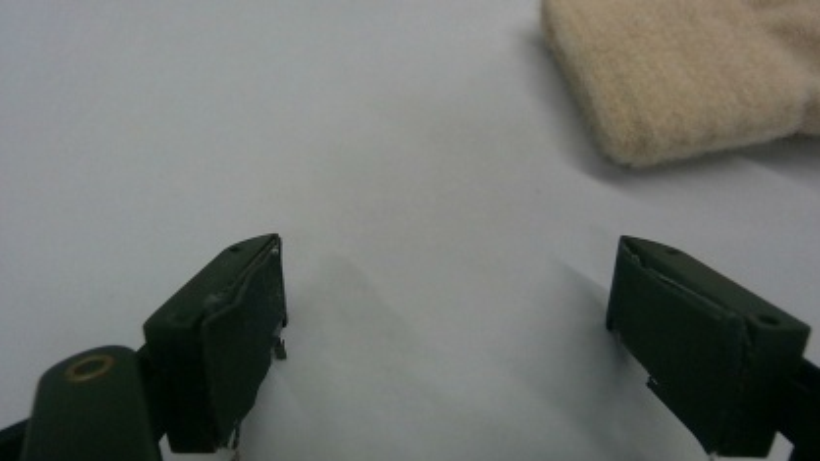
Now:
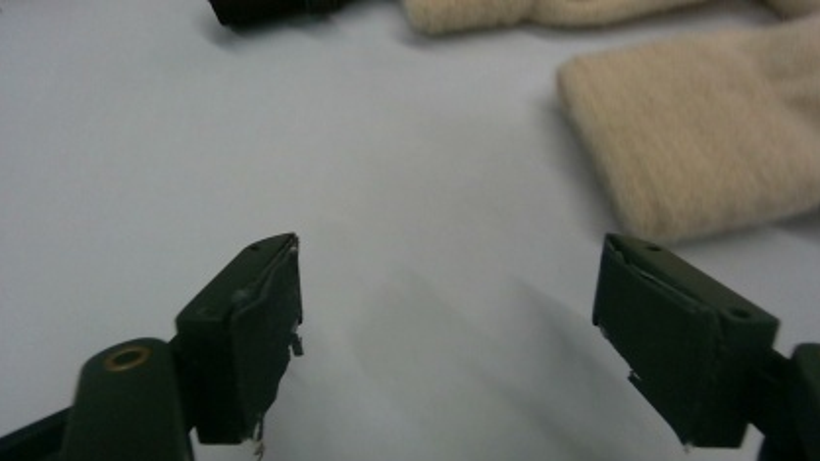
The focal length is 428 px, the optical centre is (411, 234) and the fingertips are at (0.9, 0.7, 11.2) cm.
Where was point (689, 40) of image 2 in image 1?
out of view
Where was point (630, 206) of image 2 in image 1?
[612, 125]
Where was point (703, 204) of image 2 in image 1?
[684, 123]
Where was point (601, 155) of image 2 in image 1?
[584, 76]
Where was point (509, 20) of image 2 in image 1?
out of view
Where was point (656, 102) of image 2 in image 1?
[641, 25]
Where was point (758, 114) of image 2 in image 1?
[741, 39]
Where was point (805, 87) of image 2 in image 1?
[788, 15]
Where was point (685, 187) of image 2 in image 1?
[667, 106]
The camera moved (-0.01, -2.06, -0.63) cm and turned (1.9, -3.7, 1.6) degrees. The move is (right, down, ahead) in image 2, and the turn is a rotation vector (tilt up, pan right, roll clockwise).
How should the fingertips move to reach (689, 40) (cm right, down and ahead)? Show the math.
Match in image 1: out of view, so can't triangulate
Depth ≈ 14.7 cm
Right of the camera ≈ 9.7 cm
Down from the camera ≈ -6.8 cm
Offset = (right, down, depth) - fingertips = (9.7, -6.8, 14.7) - (0.9, 0.7, 11.2) = (8.8, -7.5, 3.5) cm
Between the fingers? no
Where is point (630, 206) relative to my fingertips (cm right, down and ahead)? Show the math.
Match in image 1: (612, 125)
Lens distortion: small
Without the rotation = (612, 125) rotated by (-1.9, 3.7, -1.6) degrees = (642, 131)
Disparity in y = 131 - 206 = -75 px
Pixels from centre = 131 - 234 = -103 px
Depth = (focal length * move down - pixels from centre * move ahead) / disparity = (428 * (-2.06) - (-103) * (-0.63)) / (-75) = (-881.68 - 64.89) / (-75) = -946.57 / (-75) = 12.6 cm
Right of the camera = (x - centre x) * depth / focal length = (630 - 411) * 12.6 / 428 = 6.4 cm
Down from the camera = (y - centre y) * depth / focal length = (206 - 234) * 12.6 / 428 = -0.8 cm
Offset = (right, down, depth) - fingertips = (6.4, -0.8, 12.6) - (0.9, 0.7, 11.2) = (5.5, -1.5, 1.4) cm
Between the fingers? no
